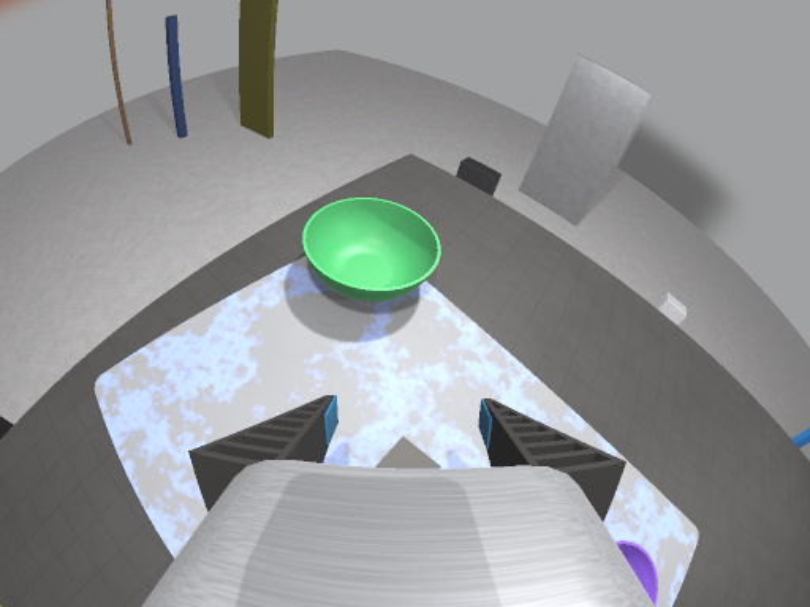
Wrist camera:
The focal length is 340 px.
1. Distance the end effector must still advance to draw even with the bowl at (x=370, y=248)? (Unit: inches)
That'd be 10.0 inches.
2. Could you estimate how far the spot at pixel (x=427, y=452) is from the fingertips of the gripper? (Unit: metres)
0.137 metres from the fingertips.
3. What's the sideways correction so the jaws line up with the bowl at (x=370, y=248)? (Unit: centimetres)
Maybe 4.6 centimetres left.
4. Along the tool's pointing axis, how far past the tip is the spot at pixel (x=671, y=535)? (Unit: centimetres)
Looks like 5.3 centimetres.
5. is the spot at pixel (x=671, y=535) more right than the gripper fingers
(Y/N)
Y
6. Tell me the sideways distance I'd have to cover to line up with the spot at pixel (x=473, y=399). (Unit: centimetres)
Roughly 5.8 centimetres right for the spot at pixel (x=473, y=399).
